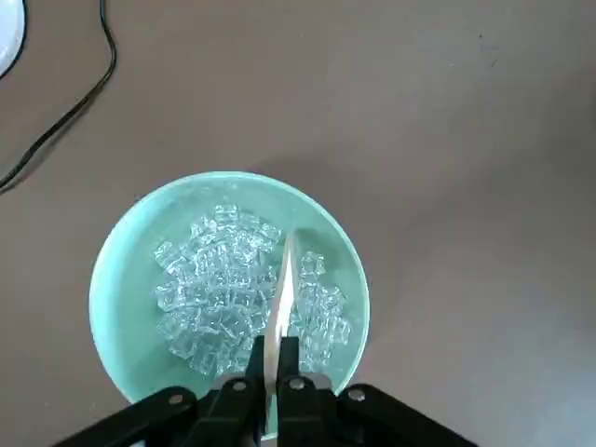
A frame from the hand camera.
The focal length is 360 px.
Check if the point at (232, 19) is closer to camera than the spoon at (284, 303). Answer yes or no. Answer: No.
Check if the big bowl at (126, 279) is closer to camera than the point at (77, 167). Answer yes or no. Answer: Yes.
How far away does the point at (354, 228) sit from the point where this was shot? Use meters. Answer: About 0.349 m.
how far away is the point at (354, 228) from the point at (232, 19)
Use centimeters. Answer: About 22.5 cm.
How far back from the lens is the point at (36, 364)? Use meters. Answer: About 0.356 m.
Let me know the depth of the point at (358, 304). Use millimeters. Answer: About 263 mm.
